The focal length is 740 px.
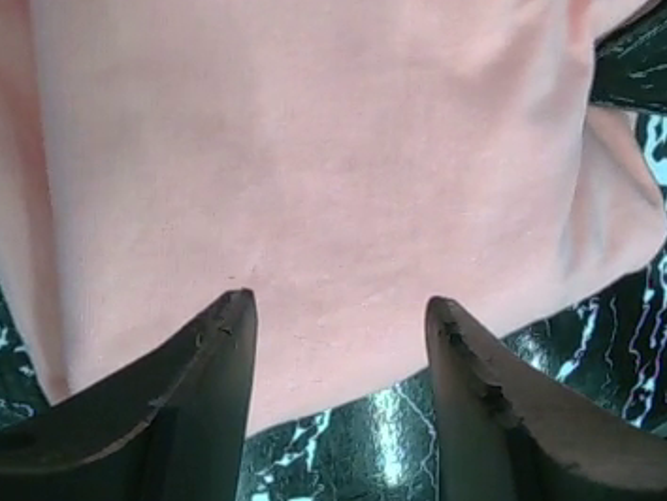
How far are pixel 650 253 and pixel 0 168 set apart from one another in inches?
8.78

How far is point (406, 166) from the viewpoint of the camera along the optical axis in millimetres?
200

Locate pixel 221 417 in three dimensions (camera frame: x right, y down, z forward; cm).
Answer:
(-1.8, 2.7, 12.1)

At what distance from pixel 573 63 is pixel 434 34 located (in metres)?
0.05

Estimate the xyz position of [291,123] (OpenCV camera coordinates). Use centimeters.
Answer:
(-1.1, -3.2, 18.5)

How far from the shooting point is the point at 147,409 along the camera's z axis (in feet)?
0.29

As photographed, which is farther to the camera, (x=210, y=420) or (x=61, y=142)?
(x=61, y=142)

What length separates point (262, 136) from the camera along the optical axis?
18.3 cm

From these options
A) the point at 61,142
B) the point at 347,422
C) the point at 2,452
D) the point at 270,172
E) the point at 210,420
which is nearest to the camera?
the point at 2,452

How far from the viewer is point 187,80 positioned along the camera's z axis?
0.554ft

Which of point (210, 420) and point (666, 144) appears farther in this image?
point (666, 144)

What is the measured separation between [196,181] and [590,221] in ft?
0.46

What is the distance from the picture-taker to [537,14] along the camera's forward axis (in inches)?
7.83

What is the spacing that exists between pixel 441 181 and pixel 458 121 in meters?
0.02

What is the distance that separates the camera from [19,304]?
0.19 m

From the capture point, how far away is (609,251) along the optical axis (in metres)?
0.26

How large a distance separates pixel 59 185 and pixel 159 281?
34mm

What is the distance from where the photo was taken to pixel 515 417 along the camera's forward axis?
0.09 m

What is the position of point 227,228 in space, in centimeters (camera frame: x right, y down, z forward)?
(-2.7, -0.6, 19.0)

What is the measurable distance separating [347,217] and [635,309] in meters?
0.22

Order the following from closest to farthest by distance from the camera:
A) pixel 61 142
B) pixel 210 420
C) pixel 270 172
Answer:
pixel 210 420 → pixel 61 142 → pixel 270 172

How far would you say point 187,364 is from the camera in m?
0.10
